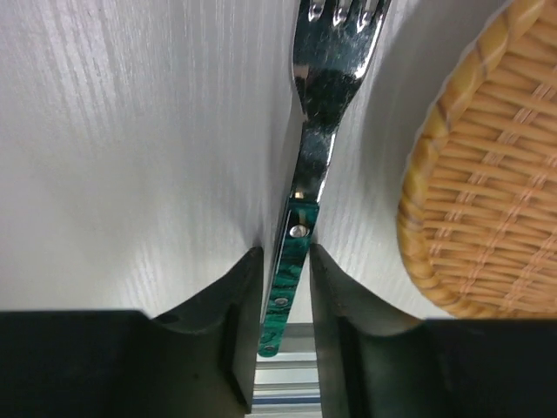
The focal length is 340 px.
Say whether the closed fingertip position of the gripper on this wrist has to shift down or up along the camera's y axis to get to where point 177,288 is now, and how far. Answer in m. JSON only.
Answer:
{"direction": "down", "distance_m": 0.019}

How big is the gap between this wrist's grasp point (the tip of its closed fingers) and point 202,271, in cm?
3.9

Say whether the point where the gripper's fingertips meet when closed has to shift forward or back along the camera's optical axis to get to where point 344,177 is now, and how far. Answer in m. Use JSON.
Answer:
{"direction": "back", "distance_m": 0.023}

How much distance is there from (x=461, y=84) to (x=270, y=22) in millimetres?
52

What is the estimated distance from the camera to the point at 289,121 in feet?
0.362

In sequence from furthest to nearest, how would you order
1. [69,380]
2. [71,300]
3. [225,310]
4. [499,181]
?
[71,300] → [499,181] → [225,310] → [69,380]

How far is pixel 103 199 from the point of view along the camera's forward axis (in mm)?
126

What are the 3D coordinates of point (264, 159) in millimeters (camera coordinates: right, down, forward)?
(-7, -17, 119)

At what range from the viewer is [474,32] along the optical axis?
3.79 inches

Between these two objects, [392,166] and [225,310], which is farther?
[392,166]

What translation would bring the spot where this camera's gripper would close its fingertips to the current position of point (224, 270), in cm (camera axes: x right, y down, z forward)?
(-2.7, 0.9, 0.7)

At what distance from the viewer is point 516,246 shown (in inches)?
5.50

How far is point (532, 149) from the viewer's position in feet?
0.369

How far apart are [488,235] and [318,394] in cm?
17.2

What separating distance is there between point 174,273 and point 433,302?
11.4 centimetres

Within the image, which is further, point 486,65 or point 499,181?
point 499,181

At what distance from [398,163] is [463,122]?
3.1cm

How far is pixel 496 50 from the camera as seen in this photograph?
7.9 centimetres

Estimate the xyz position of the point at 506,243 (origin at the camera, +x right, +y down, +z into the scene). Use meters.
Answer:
(0.092, 0.014, 0.138)

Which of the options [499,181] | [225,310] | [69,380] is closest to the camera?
[69,380]

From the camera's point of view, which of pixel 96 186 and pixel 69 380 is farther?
pixel 96 186

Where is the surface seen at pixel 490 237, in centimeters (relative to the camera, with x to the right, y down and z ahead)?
(8.3, 1.1, 13.4)

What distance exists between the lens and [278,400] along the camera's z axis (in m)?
0.243

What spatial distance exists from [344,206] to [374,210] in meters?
0.013

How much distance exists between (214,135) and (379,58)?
0.056m

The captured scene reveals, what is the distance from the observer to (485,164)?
0.111 m

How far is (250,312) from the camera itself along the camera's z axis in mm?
105
